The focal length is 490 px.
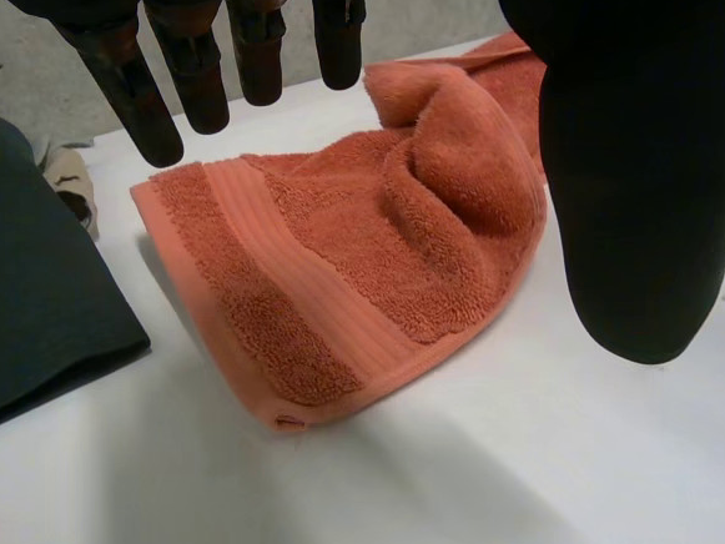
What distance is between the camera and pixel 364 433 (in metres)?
0.17

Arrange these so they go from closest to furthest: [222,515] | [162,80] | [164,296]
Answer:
[222,515]
[164,296]
[162,80]

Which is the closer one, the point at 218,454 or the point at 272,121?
the point at 218,454

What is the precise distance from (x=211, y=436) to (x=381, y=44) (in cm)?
79.1

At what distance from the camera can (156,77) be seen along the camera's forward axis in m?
0.66

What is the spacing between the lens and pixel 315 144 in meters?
0.45

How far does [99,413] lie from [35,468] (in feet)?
0.09

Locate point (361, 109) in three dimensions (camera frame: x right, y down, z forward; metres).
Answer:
(-0.002, -0.182, 0.549)

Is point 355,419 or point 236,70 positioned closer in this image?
point 355,419

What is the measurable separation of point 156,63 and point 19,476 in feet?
2.03

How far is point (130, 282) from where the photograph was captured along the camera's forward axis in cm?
27.2

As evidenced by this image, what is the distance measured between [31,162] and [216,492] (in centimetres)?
28.0

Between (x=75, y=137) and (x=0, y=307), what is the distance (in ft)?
1.66

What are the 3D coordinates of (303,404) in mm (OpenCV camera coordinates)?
(-21, 49, 178)

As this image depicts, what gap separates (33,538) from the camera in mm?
149

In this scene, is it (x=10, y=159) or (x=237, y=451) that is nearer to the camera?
(x=237, y=451)

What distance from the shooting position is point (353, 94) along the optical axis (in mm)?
622

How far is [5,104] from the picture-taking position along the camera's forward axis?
1.909 feet

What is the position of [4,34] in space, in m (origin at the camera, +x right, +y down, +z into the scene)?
(-0.414, -0.275, 0.558)

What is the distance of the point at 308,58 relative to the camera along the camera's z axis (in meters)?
0.76

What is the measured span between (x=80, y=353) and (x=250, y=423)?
0.267ft

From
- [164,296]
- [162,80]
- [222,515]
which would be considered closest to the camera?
[222,515]

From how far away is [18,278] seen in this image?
0.760 feet
